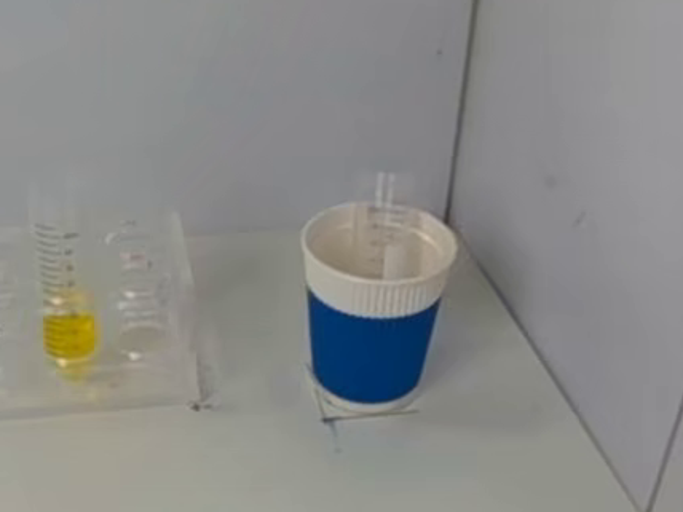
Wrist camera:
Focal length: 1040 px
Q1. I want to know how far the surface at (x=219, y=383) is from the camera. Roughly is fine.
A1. 55 cm.

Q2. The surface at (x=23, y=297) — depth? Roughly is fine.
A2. The depth is 54 cm.

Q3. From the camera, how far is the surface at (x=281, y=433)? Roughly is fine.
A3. That's 52 cm.

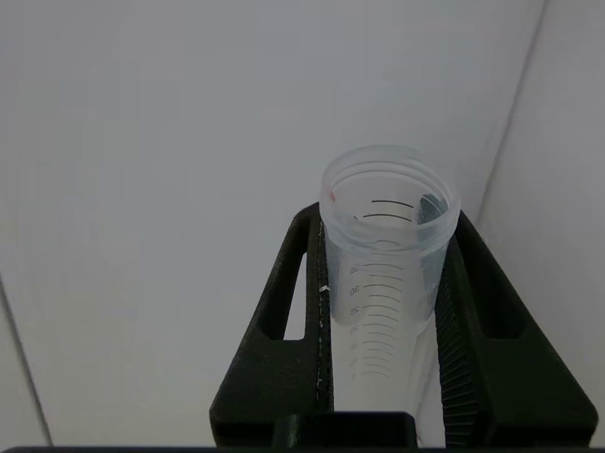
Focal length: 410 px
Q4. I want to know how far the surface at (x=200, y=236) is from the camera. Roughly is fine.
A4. 32 cm.

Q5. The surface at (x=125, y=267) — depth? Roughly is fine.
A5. The depth is 32 cm.

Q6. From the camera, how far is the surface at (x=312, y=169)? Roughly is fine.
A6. That's 32 cm.

